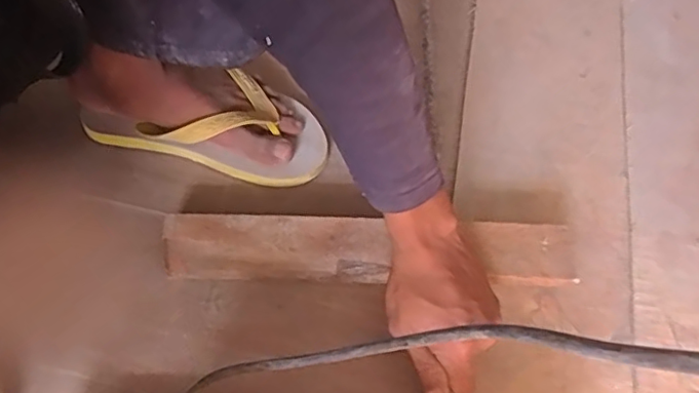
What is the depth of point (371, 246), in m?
0.461
